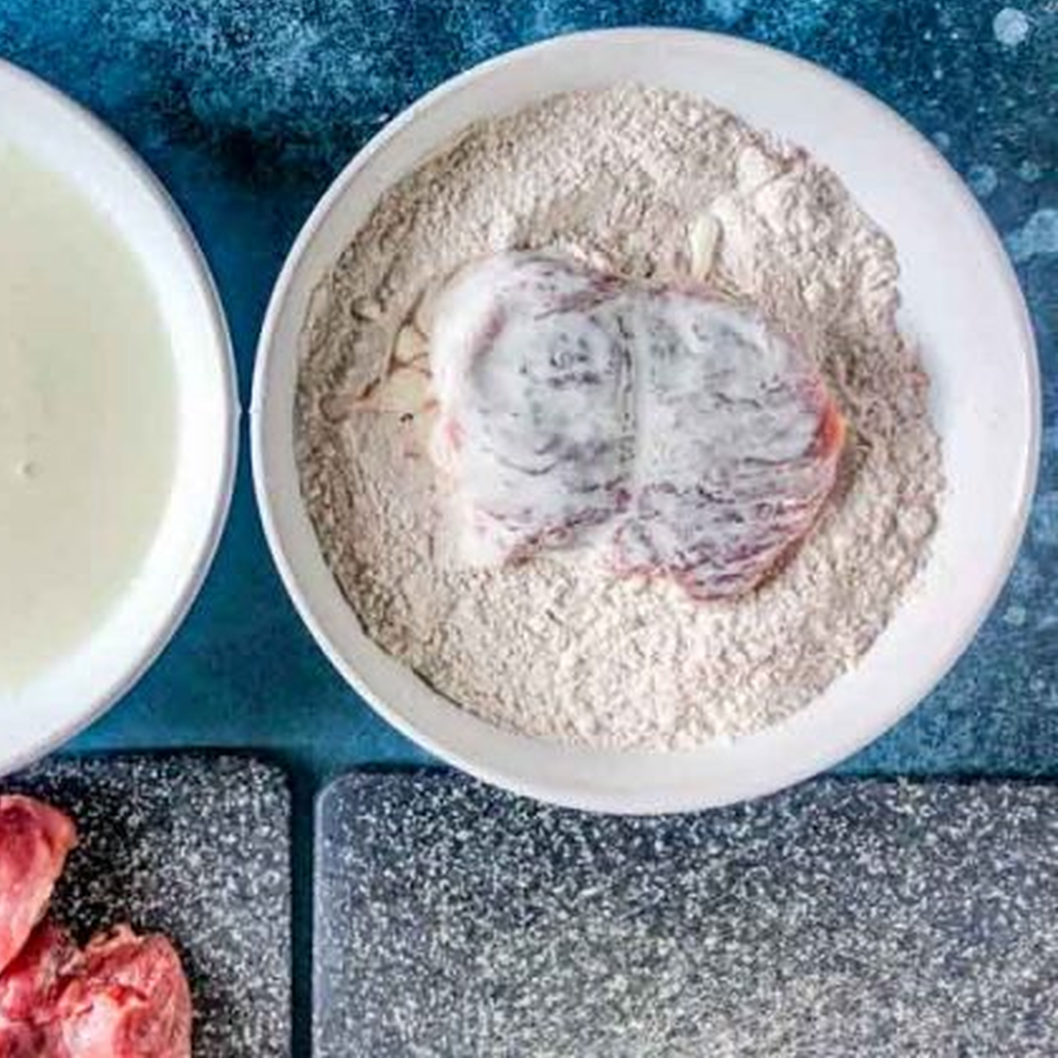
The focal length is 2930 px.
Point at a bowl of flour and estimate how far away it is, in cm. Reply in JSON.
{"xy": [653, 227], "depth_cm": 76.2}
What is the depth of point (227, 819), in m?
0.813
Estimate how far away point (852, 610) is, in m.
0.765
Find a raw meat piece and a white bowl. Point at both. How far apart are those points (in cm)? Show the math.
Raw meat piece: pixel (628, 424), depth ≈ 74.0 cm
White bowl: pixel (933, 318), depth ≈ 76.3 cm
Gap in the image plane ≈ 8.7 cm
Depth gap = 76.3 - 74.0 = 2.3 cm
Total distance = sqrt(gap in the image plane^2 + depth gap^2) = sqrt(8.7^2 + 2.3^2) = 9.0 cm
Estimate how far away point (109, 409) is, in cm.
76.3
